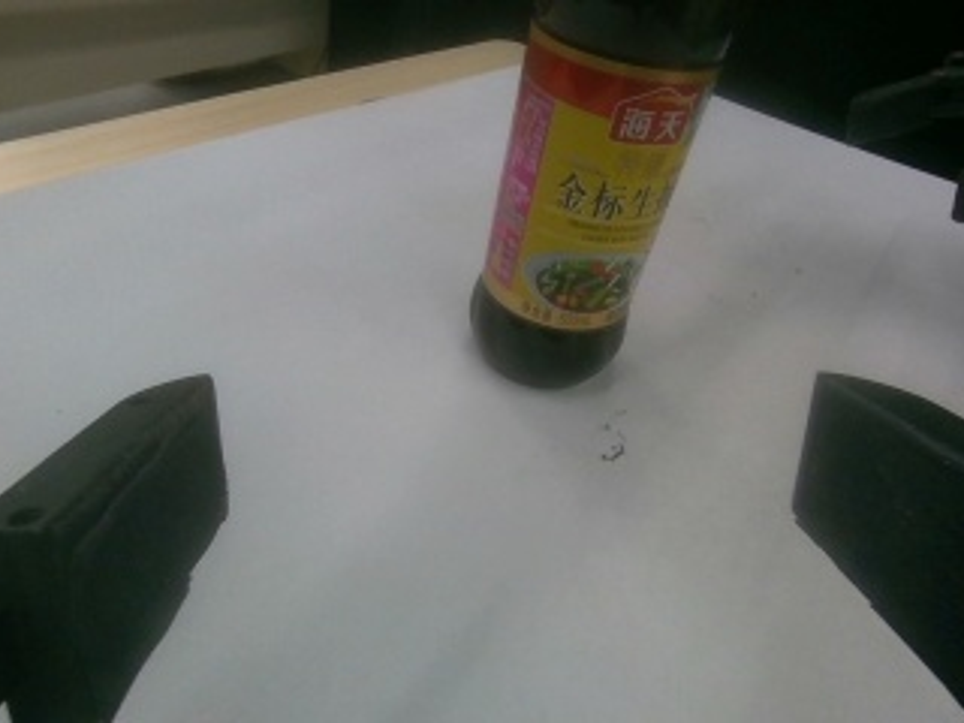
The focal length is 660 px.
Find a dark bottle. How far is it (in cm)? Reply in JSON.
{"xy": [625, 55], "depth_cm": 18.1}
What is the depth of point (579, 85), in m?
0.190
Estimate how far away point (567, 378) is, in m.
0.264
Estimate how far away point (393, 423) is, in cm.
25.1
